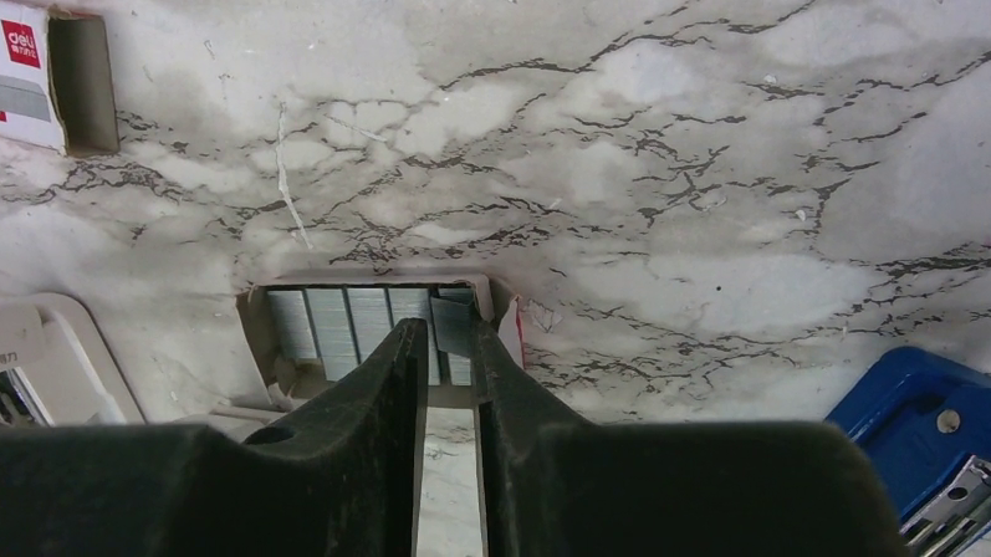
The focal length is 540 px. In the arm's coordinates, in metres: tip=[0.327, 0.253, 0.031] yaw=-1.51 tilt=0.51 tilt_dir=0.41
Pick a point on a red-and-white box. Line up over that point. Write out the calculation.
Red-and-white box: at (23, 52)
Where the gripper would land: (453, 317)
Error right in the image: about -0.108 m
Error up in the image: about 0.073 m
Image right, in the arm's axes = (cos(yaw), sin(yaw)) = (cos(-1.51), sin(-1.51)) = (0.061, -0.998)
Image up, in the arm's axes = (-sin(yaw), cos(yaw)) = (0.998, 0.061)
Move = error right * image right + error up * image up = -0.108 * (0.061, -0.998) + 0.073 * (0.998, 0.061) = (0.066, 0.112) m
Goal = tip + move = (0.327, 0.253) + (0.066, 0.112) = (0.393, 0.365) m
Distance to move = sqrt(0.066^2 + 0.112^2) = 0.130 m
Lined up before moving (within 0.02 m)? 0.130 >= 0.02, so no
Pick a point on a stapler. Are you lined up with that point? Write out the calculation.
Stapler: at (912, 414)
Where the gripper would land: (453, 317)
Error right in the image: about 0.122 m
Error up in the image: about -0.016 m
Image right, in the arm's axes = (cos(yaw), sin(yaw)) = (cos(-1.51), sin(-1.51)) = (0.061, -0.998)
Image up, in the arm's axes = (-sin(yaw), cos(yaw)) = (0.998, 0.061)
Move = error right * image right + error up * image up = 0.122 * (0.061, -0.998) + (-0.016) * (0.998, 0.061) = (-0.009, -0.123) m
Goal = tip + move = (0.327, 0.253) + (-0.009, -0.123) = (0.318, 0.130) m
Distance to move = sqrt((-0.009)^2 + (-0.123)^2) = 0.123 m
Lined up (within 0.02 m)? 0.123 >= 0.02, so no
